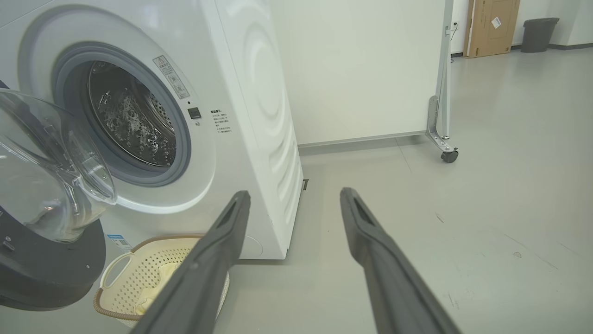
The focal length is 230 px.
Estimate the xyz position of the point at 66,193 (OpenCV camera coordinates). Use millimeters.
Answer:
(-389, 49, 375)

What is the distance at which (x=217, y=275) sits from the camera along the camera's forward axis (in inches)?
2.91

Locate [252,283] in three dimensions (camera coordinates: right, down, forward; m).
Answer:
(-0.117, 0.326, 0.628)

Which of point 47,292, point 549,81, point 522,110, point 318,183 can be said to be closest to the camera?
point 47,292

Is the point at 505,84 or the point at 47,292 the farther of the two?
the point at 505,84

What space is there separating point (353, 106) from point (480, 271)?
73.5 cm

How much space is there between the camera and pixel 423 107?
3.278 ft

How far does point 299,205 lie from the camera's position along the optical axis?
86.9 cm

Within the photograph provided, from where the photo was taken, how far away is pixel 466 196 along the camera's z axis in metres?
0.747

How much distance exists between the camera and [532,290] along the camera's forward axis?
0.469 metres

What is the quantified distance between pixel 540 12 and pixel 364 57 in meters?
2.985

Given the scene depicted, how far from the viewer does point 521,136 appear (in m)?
0.961

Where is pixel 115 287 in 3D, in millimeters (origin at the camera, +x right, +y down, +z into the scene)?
(-452, 308, 559)

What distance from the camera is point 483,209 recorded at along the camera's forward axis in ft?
2.251

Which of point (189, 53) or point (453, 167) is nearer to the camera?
point (189, 53)

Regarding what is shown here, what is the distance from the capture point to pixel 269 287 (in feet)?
1.988

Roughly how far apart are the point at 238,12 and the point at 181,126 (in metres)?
0.249

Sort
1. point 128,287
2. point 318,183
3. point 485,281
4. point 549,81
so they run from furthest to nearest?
point 549,81, point 318,183, point 128,287, point 485,281

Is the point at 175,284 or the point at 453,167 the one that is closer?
the point at 175,284

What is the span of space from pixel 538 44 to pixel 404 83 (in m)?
2.750

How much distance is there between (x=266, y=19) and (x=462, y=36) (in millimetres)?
2912

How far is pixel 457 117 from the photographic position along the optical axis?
1241mm

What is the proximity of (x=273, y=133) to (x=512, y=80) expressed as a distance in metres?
1.953
